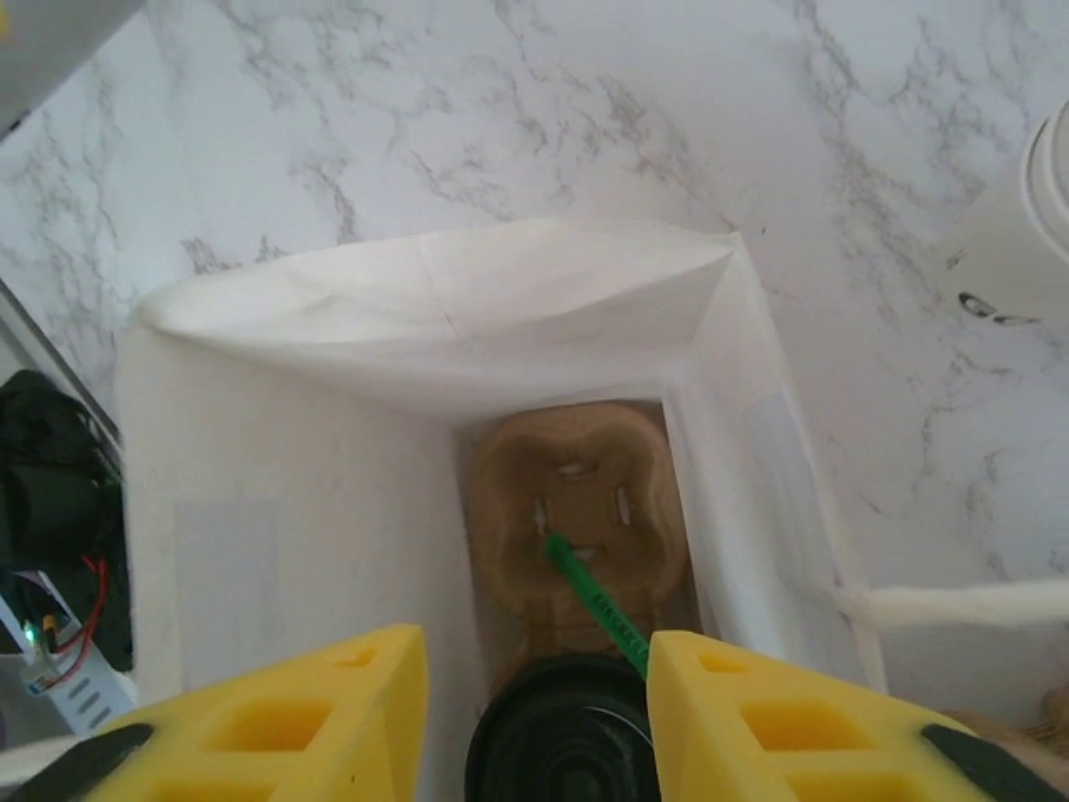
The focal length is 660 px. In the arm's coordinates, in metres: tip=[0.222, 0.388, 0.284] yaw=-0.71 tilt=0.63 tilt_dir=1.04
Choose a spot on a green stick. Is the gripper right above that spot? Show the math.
Green stick: at (595, 605)
Going straight down, the gripper lands at: (604, 552)
Error right in the image ≈ -0.001 m
Error up in the image ≈ -0.020 m
Image right, in the arm's axes = (cos(yaw), sin(yaw)) = (cos(-0.71), sin(-0.71)) = (0.758, -0.652)
Image up, in the arm's axes = (-sin(yaw), cos(yaw)) = (0.652, 0.758)
Move = error right · image right + error up · image up = -0.001 · (0.758, -0.652) + (-0.020) · (0.652, 0.758) = (-0.014, -0.015) m
New position = tip + move = (0.222, 0.388) + (-0.014, -0.015) = (0.208, 0.373) m
Distance to move = √((-0.014)² + (-0.015)²) = 0.021 m
Lined up (within 0.02 m)? 0.021 ≥ 0.02, so no
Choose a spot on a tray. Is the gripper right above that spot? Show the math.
Tray: at (585, 502)
Going straight down, the gripper lands at: (604, 552)
Error right in the image ≈ -0.010 m
Error up in the image ≈ 0.027 m
Image right, in the arm's axes = (cos(yaw), sin(yaw)) = (cos(-0.71), sin(-0.71)) = (0.758, -0.652)
Image up, in the arm's axes = (-sin(yaw), cos(yaw)) = (0.652, 0.758)
Move = error right · image right + error up · image up = -0.010 · (0.758, -0.652) + 0.027 · (0.652, 0.758) = (0.010, 0.027) m
New position = tip + move = (0.222, 0.388) + (0.010, 0.027) = (0.232, 0.415) m
Distance to move = √(0.010² + 0.027²) = 0.029 m
Lined up (within 0.02 m)? 0.029 ≥ 0.02, so no
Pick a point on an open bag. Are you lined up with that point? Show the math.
Open bag: at (435, 284)
Going straight down, the gripper lands at: (604, 552)
Error right in the image ≈ -0.022 m
Error up in the image ≈ 0.063 m
Image right, in the arm's axes = (cos(yaw), sin(yaw)) = (cos(-0.71), sin(-0.71)) = (0.758, -0.652)
Image up, in the arm's axes = (-sin(yaw), cos(yaw)) = (0.652, 0.758)
Move = error right · image right + error up · image up = -0.022 · (0.758, -0.652) + 0.063 · (0.652, 0.758) = (0.024, 0.062) m
New position = tip + move = (0.222, 0.388) + (0.024, 0.062) = (0.246, 0.450) m
Distance to move = √(0.024² + 0.062²) = 0.066 m
Lined up (within 0.02 m)? 0.066 ≥ 0.02, so no
